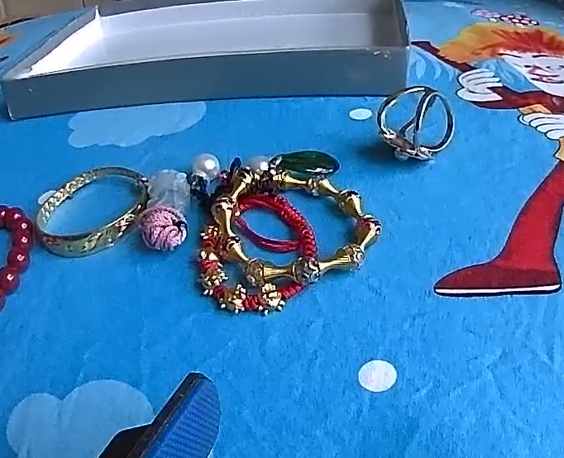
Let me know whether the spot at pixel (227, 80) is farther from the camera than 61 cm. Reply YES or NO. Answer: NO
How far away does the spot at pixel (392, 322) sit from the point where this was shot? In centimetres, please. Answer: 17.8
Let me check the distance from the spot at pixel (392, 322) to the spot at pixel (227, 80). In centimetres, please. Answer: 19.5
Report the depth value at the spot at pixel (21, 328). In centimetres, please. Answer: 19.5
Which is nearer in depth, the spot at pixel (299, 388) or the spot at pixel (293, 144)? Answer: spot at pixel (299, 388)
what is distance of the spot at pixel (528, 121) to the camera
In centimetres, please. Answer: 26.9
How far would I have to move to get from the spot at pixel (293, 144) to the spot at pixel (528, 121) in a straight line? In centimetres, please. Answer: 13.7
